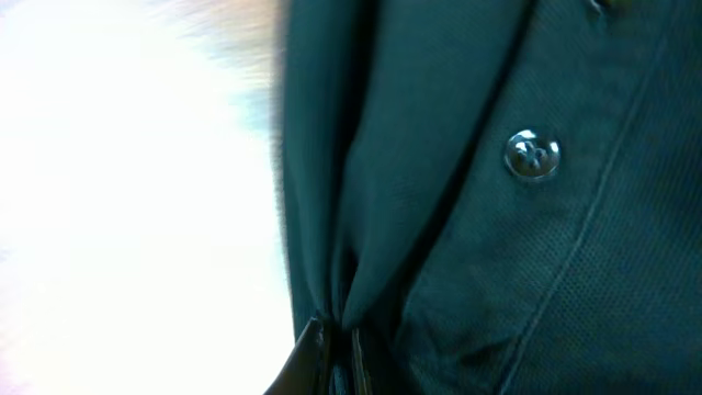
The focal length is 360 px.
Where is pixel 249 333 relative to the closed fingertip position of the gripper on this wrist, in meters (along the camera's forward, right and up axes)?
(0.027, -0.033, -0.012)

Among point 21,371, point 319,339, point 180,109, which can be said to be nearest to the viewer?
point 319,339

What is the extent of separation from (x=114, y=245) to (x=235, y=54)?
0.266ft

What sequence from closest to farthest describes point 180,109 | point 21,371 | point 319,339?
1. point 319,339
2. point 180,109
3. point 21,371

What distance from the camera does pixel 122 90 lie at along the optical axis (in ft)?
0.395

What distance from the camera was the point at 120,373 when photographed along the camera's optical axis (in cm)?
13.4

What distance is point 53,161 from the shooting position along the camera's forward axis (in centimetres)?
12.9

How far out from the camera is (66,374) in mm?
139

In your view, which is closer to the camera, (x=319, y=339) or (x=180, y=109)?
(x=319, y=339)

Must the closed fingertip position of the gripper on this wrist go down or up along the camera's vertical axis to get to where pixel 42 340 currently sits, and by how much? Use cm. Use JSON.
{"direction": "down", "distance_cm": 2.2}

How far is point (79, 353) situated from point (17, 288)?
36 millimetres

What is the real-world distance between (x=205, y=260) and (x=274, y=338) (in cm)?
3.6

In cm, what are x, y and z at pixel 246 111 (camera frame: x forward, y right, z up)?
(11.3, -3.2, 2.7)

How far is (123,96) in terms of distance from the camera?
121 mm

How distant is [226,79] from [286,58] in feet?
0.073

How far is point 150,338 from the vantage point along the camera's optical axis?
0.130 metres

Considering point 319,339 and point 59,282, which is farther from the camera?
point 59,282

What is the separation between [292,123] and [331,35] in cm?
2.7

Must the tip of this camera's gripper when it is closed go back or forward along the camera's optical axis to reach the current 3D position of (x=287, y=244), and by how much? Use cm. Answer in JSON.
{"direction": "forward", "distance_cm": 2.0}

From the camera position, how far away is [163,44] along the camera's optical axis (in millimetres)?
116

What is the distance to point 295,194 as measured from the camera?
0.364 ft

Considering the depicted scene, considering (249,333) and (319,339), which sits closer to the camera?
(319,339)

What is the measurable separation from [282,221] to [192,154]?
0.038m

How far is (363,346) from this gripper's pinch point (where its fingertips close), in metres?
0.025

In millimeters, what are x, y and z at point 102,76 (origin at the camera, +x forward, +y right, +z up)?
(121, -84, 41)

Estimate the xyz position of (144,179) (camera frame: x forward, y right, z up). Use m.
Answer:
(0.123, -0.070, 0.006)

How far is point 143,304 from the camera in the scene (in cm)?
12.8
